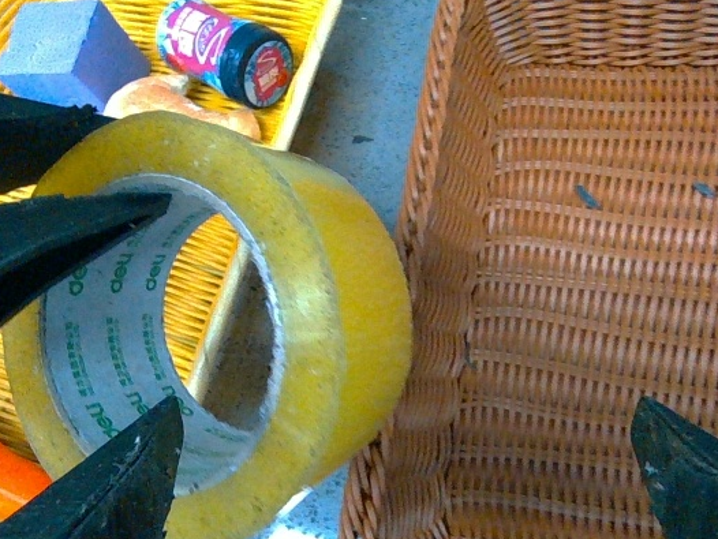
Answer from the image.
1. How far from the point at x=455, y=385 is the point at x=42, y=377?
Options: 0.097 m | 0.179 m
0.179 m
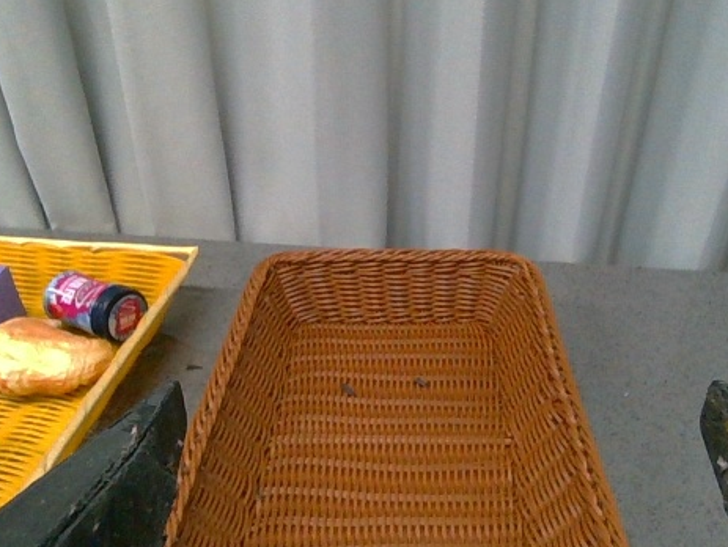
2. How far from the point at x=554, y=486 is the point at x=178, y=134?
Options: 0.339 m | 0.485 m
0.485 m
